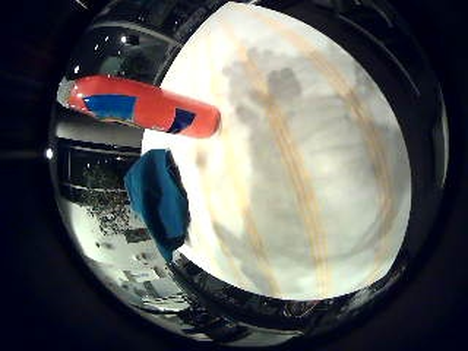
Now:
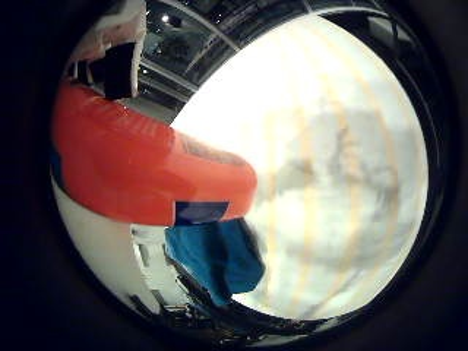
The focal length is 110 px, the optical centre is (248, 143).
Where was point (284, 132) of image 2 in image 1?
[185, 84]
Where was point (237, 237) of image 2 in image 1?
[163, 166]
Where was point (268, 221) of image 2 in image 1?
[179, 145]
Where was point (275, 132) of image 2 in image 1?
[182, 87]
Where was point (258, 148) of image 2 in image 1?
hidden
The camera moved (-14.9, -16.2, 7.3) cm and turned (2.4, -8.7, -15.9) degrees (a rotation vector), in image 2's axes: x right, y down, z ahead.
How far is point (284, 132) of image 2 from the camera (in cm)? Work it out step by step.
Same point in image 1: (185, 84)
Lens distortion: too large to triangulate
Depth by eye ≈ 20.4 cm
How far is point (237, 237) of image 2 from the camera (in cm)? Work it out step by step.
Same point in image 1: (163, 166)
Lens distortion: too large to triangulate
Depth by eye ≈ 16.3 cm
